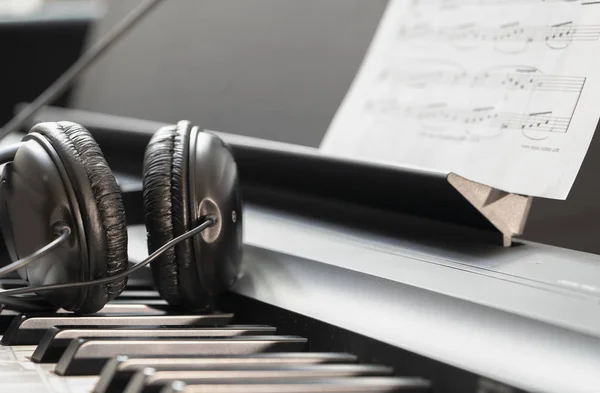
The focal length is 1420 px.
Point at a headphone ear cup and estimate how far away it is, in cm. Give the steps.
Location: (92, 210)
Edge pixels: (74, 124), (112, 298)
Size in the image = √((112 - 74)² + (298 - 124)²) = 178 px
Physical size ≈ 6.6 cm
Distance = focal length × physical size / size in the image = 1420 × 6.6 / 178 = 52.7 cm
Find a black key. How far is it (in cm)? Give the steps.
Location: (166, 348)
Edge pixels: (60, 358), (306, 340)
Size in the image = √((306 - 60)² + (358 - 340)²) = 247 px
Physical size ≈ 8.7 cm
Distance = focal length × physical size / size in the image = 1420 × 8.7 / 247 = 50.0 cm
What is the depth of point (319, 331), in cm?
53.2
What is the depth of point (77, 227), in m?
0.525
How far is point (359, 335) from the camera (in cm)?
51.5
